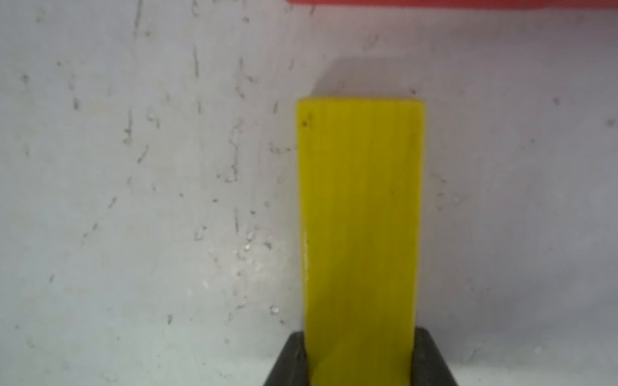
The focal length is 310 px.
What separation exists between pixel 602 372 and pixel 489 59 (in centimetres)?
9.8

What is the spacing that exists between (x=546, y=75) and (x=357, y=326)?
0.254ft

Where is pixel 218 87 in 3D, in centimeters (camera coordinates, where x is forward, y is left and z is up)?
(8.6, 2.3, 2.6)

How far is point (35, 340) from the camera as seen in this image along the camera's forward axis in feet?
0.407

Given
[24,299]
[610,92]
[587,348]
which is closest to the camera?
[610,92]

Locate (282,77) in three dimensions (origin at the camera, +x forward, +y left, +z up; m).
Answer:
(0.082, 0.006, 0.028)

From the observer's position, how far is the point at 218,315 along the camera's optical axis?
0.109 metres

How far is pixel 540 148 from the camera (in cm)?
7.5

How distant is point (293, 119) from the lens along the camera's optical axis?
0.085m

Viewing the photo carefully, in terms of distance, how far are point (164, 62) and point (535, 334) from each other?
130 mm

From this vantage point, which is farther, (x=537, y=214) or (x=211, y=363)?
(x=211, y=363)

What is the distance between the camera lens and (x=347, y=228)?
0.257 ft

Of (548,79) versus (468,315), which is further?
(468,315)

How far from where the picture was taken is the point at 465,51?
0.072 m

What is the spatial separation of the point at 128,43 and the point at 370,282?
0.280 feet

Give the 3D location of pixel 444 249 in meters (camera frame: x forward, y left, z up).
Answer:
(0.088, -0.040, -0.015)

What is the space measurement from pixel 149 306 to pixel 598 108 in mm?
141

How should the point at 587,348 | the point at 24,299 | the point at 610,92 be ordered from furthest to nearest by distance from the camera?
the point at 24,299
the point at 587,348
the point at 610,92

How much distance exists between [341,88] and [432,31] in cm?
2.6

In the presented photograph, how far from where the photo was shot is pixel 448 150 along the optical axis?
0.262 ft

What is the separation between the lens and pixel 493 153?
0.077 m

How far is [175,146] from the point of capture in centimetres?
9.4

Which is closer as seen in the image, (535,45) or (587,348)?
(535,45)
